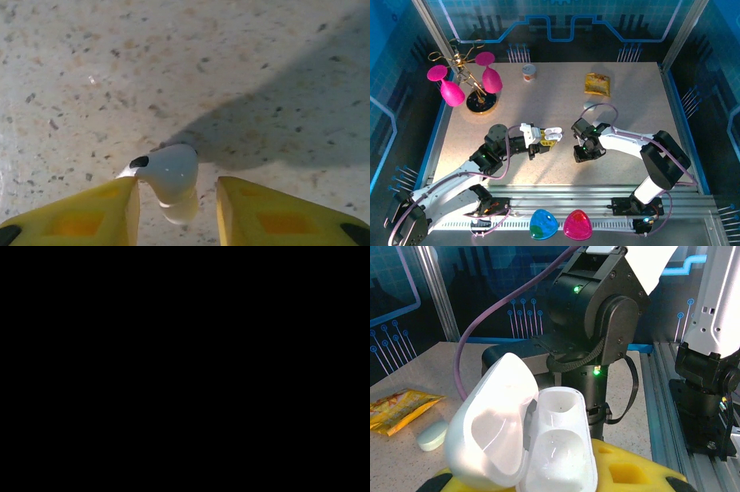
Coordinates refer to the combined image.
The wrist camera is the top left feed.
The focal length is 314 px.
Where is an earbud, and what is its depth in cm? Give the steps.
Pixel: (170, 173)
Endpoints: (156, 196), (195, 150)
Size in the image = √((195 − 156)² + (196 − 150)²) = 60 px
Real size ≈ 1.8 cm
Distance = focal length × real size / size in the image = 314 × 1.8 / 60 = 9.4 cm
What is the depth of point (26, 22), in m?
0.093
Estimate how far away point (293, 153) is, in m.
0.092
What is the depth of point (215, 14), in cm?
8.2
